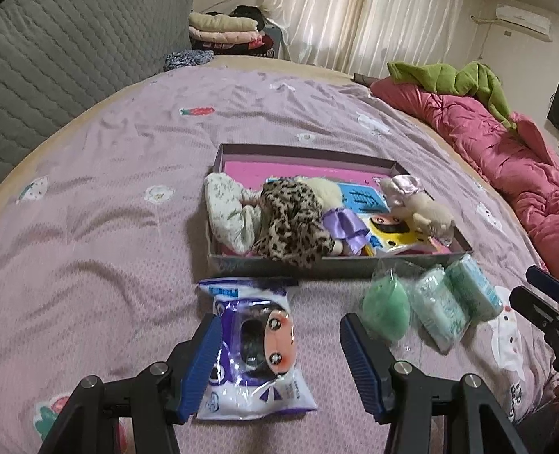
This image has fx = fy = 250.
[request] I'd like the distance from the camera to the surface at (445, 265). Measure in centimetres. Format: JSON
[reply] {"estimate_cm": 24.3}
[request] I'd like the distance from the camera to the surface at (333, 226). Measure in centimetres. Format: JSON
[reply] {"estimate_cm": 23.0}
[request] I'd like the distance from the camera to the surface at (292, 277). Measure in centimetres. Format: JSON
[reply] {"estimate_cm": 20.5}
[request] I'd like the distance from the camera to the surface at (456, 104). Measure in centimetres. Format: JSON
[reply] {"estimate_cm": 77.4}
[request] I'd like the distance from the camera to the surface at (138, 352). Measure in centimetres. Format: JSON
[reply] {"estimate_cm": 14.7}
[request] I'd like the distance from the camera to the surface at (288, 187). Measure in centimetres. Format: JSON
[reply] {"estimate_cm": 23.6}
